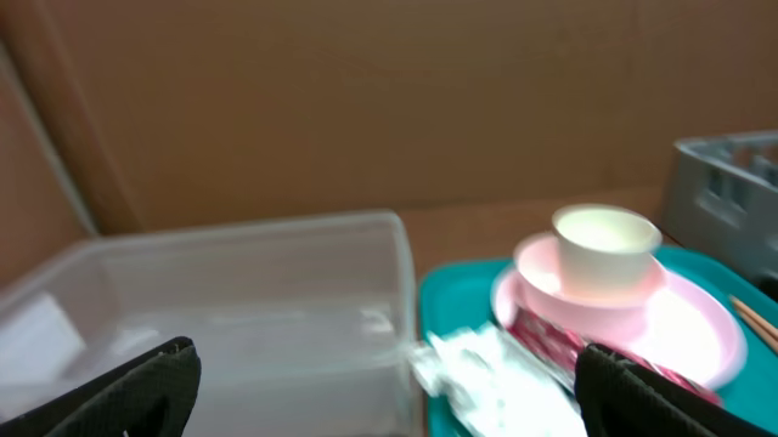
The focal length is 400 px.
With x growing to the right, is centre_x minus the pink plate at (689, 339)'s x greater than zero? no
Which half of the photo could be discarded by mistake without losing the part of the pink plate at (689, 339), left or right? left
